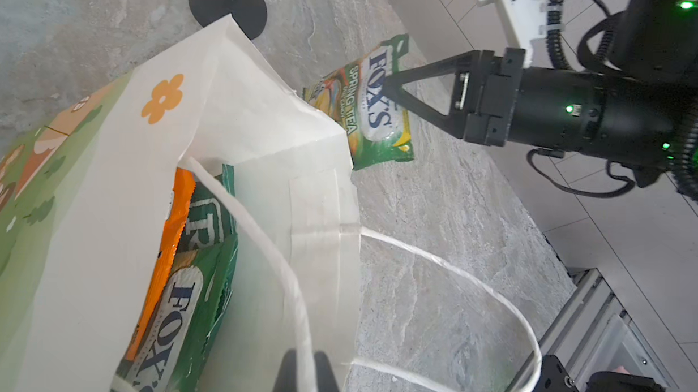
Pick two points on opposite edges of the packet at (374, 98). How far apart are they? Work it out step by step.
Physical span: about 10.9 cm
Edge pixels: (352, 62), (411, 159)
Apparent span = sqrt((411 - 352)^2 + (159 - 62)^2) = 114 px
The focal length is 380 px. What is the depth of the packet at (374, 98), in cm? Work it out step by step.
Depth = focal length * physical span / apparent span = 380 * 10.9 / 114 = 36.3 cm
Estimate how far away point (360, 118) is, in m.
0.344
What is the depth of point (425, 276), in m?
0.502
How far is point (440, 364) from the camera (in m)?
0.459
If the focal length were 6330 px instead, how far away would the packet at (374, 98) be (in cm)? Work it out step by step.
Depth = focal length * physical span / apparent span = 6330 * 10.9 / 114 = 605.2 cm
